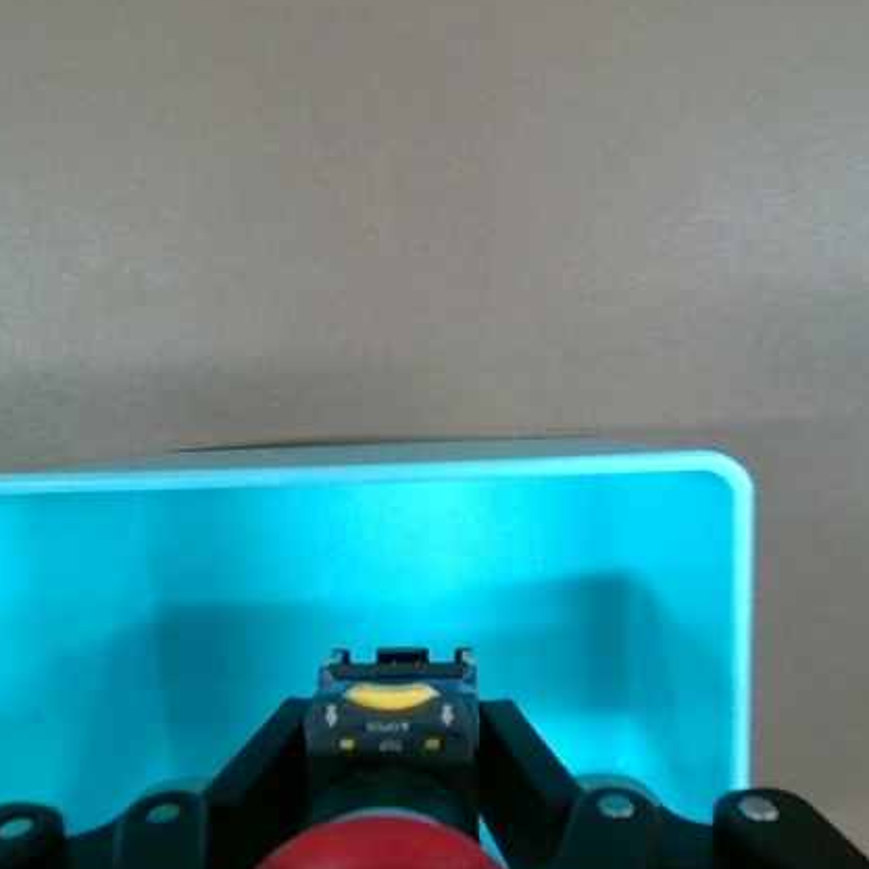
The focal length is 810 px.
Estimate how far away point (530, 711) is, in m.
0.214
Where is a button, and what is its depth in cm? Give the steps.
Location: (369, 694)
Opposite edges: (346, 698), (432, 698)
Size in the image = 432 - 346 = 86 px
True size ~ 1.4 cm
Distance = focal length * true size / size in the image = 810 * 1.4 / 86 = 13.2 cm
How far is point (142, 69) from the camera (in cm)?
19.6
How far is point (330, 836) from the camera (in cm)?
9.7
